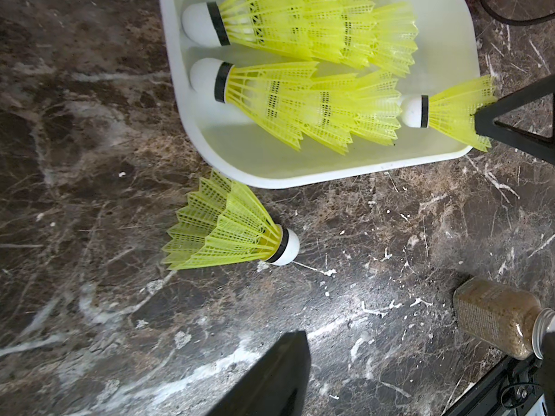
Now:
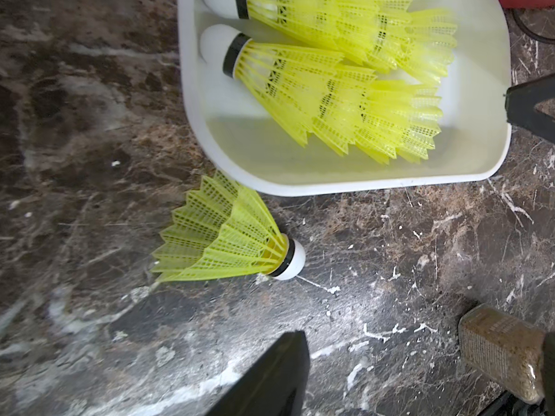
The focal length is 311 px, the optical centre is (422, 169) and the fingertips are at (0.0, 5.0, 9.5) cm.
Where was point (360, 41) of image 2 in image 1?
[332, 41]
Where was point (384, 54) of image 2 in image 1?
[355, 54]
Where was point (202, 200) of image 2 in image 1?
[201, 199]
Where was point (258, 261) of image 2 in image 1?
[256, 248]
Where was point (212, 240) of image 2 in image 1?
[212, 231]
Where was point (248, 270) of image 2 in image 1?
[248, 257]
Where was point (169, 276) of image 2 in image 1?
[178, 264]
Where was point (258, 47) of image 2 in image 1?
[242, 72]
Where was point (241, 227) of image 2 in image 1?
[237, 218]
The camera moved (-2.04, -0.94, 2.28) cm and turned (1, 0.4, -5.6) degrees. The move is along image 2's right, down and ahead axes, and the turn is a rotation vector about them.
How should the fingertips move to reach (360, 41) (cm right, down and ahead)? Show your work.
Match in image 1: (332, 41)
Lens distortion: small, but non-square pixels can throw off triangulation
Depth ≈ 21.6 cm
Right of the camera ≈ -4.3 cm
Down from the camera ≈ -8.3 cm
Offset = (right, down, depth) - fingertips = (-4.3, -8.3, 21.6) - (0.0, 5.0, 9.5) = (-4.3, -13.3, 12.1) cm
Would closing now pinch that exact spot? no
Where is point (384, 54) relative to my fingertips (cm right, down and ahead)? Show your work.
Match in image 1: (355, 54)
Lens distortion: small, but non-square pixels can throw off triangulation
Depth ≈ 23.2 cm
Right of the camera ≈ -2.8 cm
Down from the camera ≈ -8.1 cm
Offset = (right, down, depth) - fingertips = (-2.8, -8.1, 23.2) - (0.0, 5.0, 9.5) = (-2.8, -13.1, 13.7) cm
Would closing now pinch that exact spot? no
